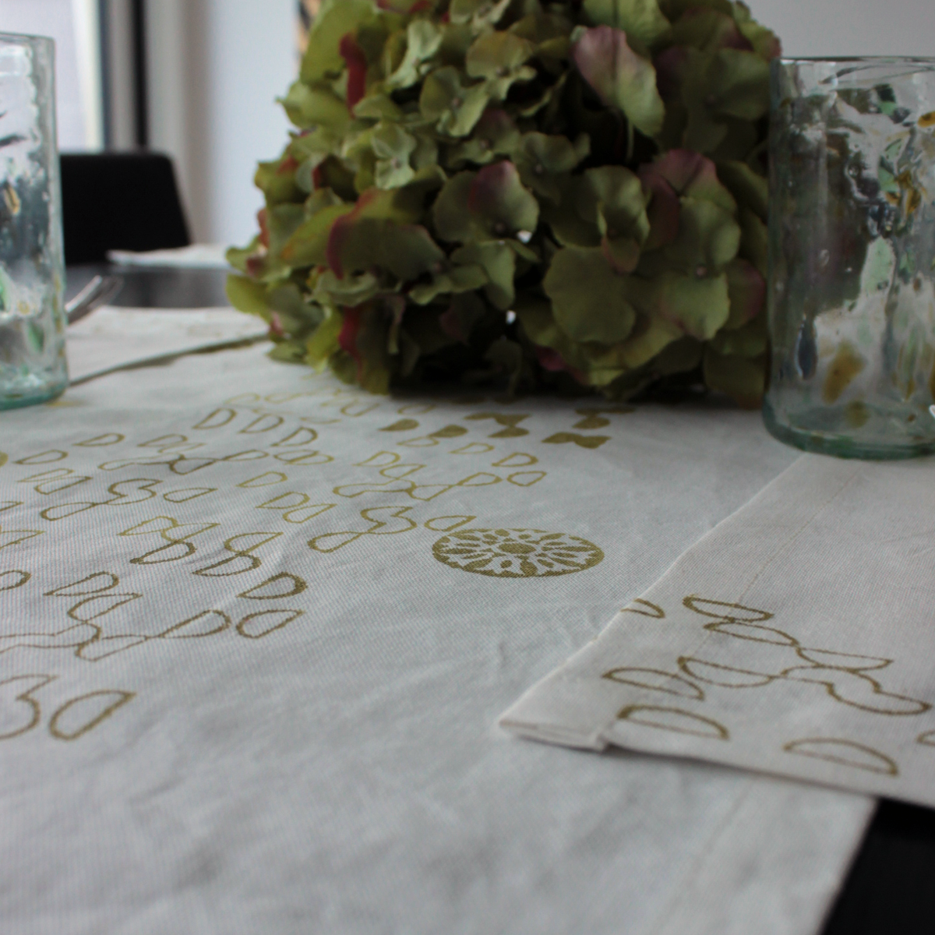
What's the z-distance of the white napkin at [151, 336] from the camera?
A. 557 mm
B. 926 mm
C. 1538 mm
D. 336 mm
C.

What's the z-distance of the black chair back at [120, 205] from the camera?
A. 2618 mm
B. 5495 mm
A.

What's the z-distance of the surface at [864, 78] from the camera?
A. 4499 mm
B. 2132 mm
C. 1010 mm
C.

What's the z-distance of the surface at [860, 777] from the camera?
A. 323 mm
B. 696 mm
B.

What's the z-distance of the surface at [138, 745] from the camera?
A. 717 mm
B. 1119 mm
A.

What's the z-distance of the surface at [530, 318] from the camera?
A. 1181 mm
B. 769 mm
A.

